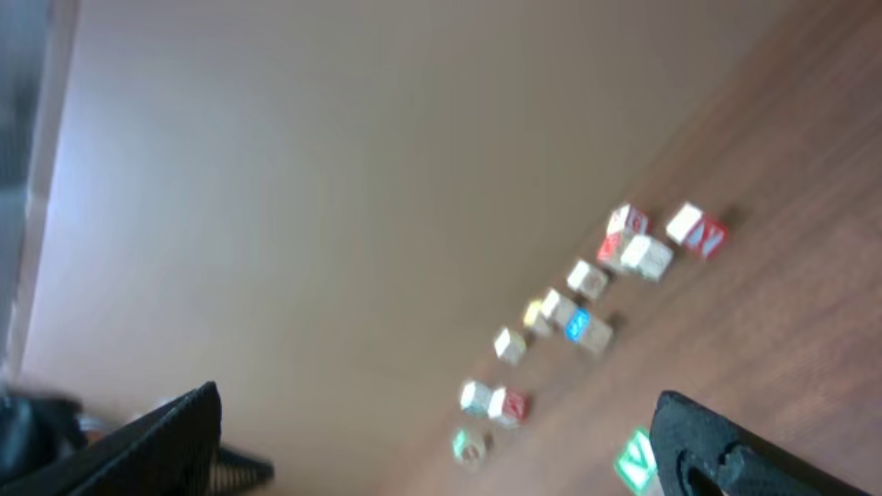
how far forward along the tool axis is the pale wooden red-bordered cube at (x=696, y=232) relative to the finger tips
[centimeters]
Approx. 27.5 cm
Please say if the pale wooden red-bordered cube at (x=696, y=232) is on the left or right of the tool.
Right
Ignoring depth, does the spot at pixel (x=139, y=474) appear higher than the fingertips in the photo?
No
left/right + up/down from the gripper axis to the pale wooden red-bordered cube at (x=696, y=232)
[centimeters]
Right by 21.7 cm; down by 7.2 cm
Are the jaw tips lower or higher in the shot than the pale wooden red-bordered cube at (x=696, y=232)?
Lower
